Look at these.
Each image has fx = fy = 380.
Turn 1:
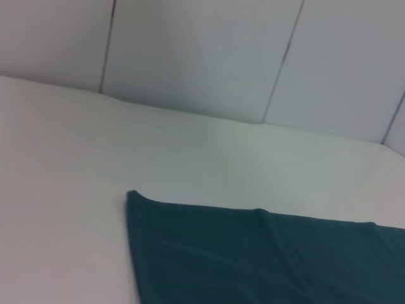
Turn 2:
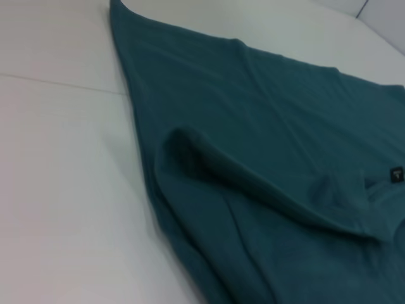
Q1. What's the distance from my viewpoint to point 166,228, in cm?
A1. 25.0 cm.

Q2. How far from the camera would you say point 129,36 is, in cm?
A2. 43.6 cm.

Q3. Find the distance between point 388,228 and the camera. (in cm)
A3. 34.1 cm.

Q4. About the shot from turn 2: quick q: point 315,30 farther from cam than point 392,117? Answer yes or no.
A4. Yes.

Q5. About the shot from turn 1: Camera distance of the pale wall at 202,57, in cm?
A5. 84.5 cm.

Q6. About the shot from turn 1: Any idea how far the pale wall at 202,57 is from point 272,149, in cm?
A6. 25.2 cm.

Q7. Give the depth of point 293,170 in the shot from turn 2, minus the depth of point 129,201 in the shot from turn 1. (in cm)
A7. -10.3 cm.

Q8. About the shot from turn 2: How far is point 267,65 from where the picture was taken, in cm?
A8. 54.5 cm.

